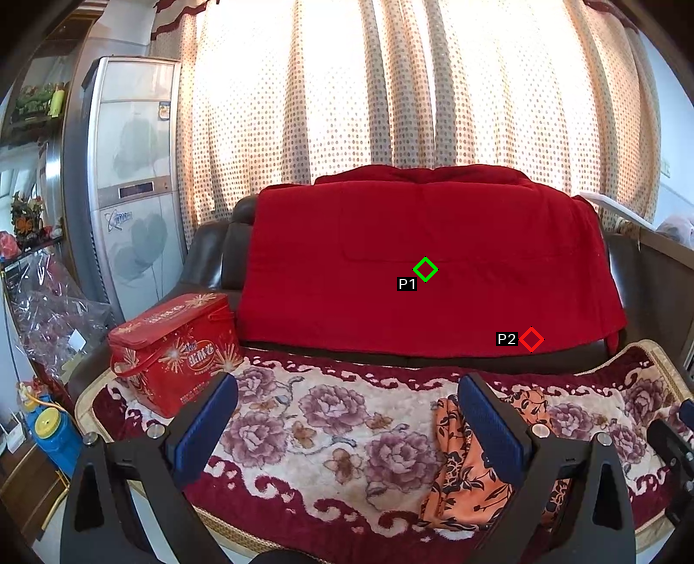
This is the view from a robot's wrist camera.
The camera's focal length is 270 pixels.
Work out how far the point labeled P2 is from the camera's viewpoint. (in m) ~0.568 meters
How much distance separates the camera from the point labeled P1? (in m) ~0.696 meters
